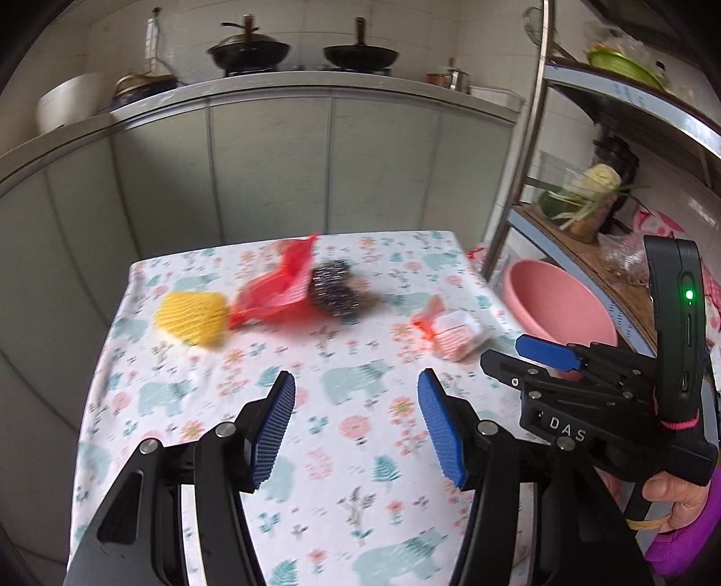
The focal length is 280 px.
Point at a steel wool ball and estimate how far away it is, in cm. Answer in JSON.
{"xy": [334, 286], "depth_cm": 27.2}
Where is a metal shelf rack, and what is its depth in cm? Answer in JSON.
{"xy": [581, 244], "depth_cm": 46.2}
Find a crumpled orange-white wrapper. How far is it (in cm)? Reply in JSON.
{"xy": [453, 331], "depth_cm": 24.8}
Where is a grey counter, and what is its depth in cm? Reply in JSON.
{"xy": [271, 135], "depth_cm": 73.7}
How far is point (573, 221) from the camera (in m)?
0.449
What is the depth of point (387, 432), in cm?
20.7
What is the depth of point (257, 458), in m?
0.069
